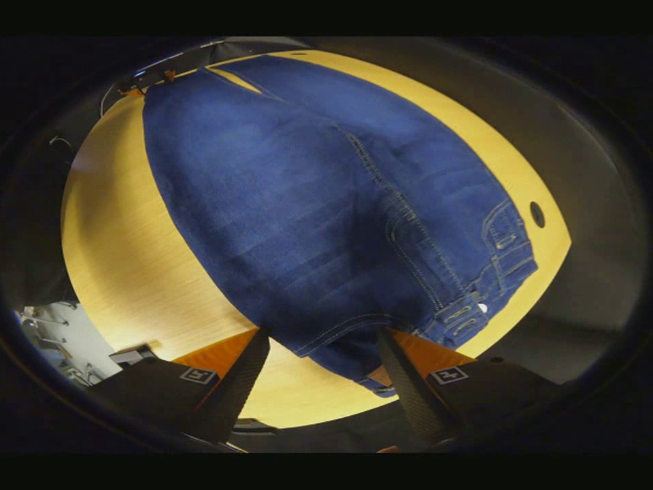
> how far is it the jeans located at (309,190) to point (379,128)
Give it in cm. Reply in plain English.
Best guess: 11.0cm.
> Estimate how far from the lens the jeans located at (309,190) is. Give it in cm. Reply in plain English.
16.2cm.
> What's the camera's distance to point (379,128)? Give it in cm. Reply in plain English.
About 18.4cm.
> Which one is less deep in the scene, point (264,350) or point (398,354)? Reply in plain English.
Closer: point (398,354)
> Please identify which of point (225,344) and point (307,324) is nearest the camera. Reply in plain English.
Point (225,344), by the look of it.
